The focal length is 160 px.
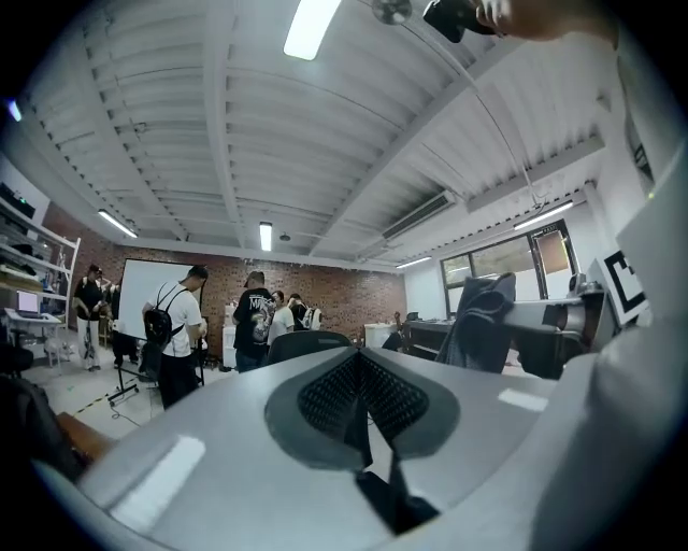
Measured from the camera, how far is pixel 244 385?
6.0cm

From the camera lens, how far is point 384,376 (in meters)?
0.081

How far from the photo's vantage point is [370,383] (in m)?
0.092

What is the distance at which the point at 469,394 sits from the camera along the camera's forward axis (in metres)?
0.049

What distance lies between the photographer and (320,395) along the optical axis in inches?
2.82

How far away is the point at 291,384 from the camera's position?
2.54 inches

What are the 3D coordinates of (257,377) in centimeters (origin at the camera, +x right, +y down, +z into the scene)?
(-4.5, 5.4, 6.8)

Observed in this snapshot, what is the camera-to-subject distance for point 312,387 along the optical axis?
0.067m

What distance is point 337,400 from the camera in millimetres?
82

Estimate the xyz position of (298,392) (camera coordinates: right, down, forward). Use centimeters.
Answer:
(-2.1, 5.3, 6.0)

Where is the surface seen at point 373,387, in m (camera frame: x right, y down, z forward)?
(0.017, 0.074, 0.089)

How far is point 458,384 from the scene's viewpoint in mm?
57
